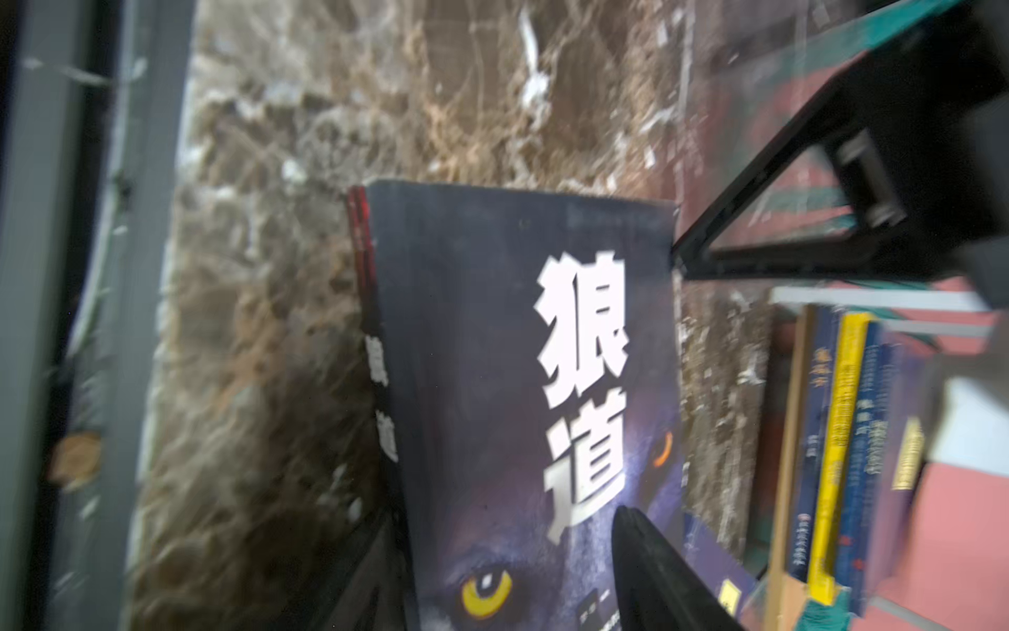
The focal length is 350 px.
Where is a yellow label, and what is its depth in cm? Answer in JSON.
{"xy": [912, 441], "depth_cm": 30.4}
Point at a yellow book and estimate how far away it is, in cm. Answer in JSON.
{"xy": [856, 321], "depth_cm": 26.8}
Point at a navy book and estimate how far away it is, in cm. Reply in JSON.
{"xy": [849, 527], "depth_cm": 25.6}
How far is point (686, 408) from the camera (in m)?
0.223
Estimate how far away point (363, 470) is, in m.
0.093
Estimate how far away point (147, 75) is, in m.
0.064
